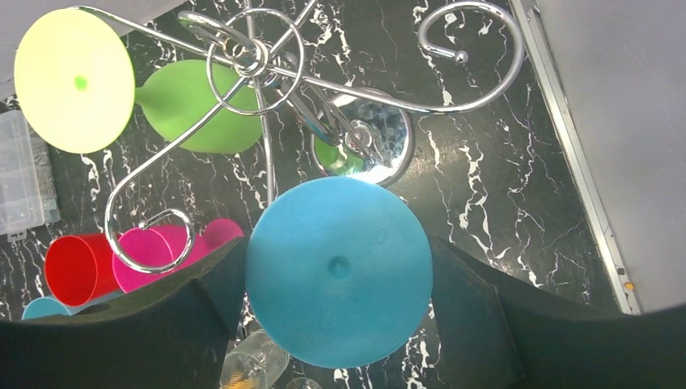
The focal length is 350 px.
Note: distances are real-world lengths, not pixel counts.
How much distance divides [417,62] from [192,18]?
1.274 feet

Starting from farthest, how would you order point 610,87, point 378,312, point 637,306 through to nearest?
point 637,306 > point 610,87 > point 378,312

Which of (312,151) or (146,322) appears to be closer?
(146,322)

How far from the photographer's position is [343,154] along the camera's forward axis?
476mm

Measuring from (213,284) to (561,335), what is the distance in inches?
3.38

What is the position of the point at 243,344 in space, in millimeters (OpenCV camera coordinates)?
(-135, 196, 468)

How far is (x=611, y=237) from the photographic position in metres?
0.428

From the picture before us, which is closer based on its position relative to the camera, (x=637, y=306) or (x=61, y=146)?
(x=61, y=146)

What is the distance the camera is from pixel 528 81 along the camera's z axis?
0.443 meters

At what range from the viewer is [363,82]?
19.37 inches

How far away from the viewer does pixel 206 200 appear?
1.827 feet

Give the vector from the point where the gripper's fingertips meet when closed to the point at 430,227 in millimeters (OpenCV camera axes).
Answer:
(120, 21, 328)

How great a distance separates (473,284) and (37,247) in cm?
81.9

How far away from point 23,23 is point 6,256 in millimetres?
433

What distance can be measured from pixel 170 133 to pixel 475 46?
389 mm

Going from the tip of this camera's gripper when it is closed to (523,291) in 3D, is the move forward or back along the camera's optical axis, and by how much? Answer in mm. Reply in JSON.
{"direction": "back", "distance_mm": 65}

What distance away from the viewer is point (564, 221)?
17.27 inches

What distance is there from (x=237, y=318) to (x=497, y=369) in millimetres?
85

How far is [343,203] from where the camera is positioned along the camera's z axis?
136 millimetres

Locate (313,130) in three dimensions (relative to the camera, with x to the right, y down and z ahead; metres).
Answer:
(-0.020, -0.044, 0.229)

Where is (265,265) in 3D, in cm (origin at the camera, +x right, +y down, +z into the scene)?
(-3.0, 2.6, 13.6)

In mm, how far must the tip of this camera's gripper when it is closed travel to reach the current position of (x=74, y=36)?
179

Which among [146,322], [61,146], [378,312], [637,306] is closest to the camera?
[146,322]

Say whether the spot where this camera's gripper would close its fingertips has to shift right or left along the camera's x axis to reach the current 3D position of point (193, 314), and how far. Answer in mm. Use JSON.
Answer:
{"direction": "left", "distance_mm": 36}

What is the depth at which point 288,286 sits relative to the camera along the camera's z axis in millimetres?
135

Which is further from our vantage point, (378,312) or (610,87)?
(610,87)

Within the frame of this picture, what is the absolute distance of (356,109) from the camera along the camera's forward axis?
1.562ft
